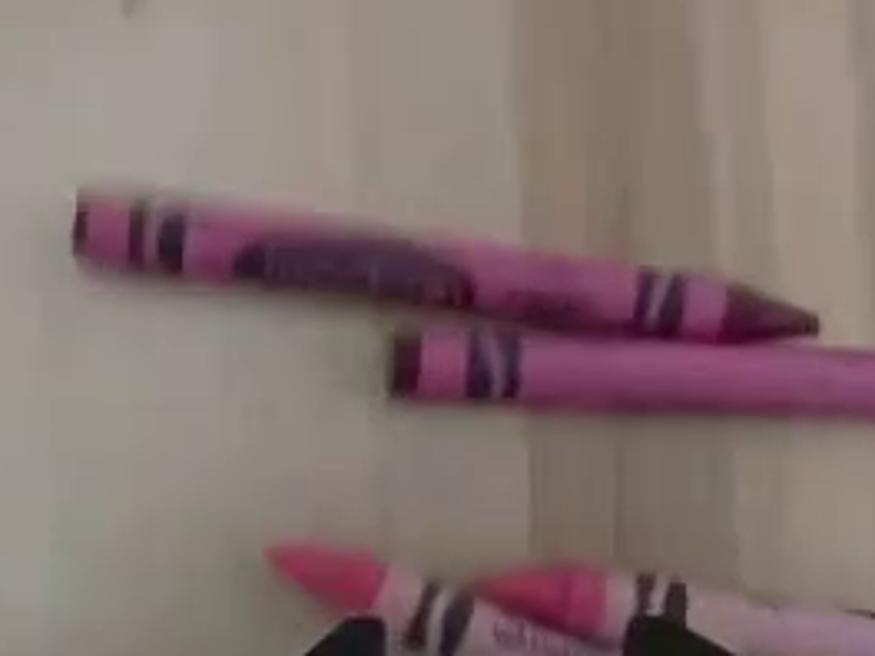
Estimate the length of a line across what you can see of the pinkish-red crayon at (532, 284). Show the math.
True size: about 9.0 cm
Edge pixels: (77, 223), (816, 323)
Size in the image = sqrt((816 - 77)^2 + (323 - 223)^2) = 746 px
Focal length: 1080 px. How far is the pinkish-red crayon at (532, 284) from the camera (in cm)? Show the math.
Distance = focal length * true size / size in the image = 1080 * 9.0 / 746 = 13.0 cm
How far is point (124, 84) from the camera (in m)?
0.131
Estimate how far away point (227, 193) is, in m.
0.132
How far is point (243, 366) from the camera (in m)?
0.129
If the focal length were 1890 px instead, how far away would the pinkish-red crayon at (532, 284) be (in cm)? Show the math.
Distance = focal length * true size / size in the image = 1890 * 9.0 / 746 = 22.8 cm
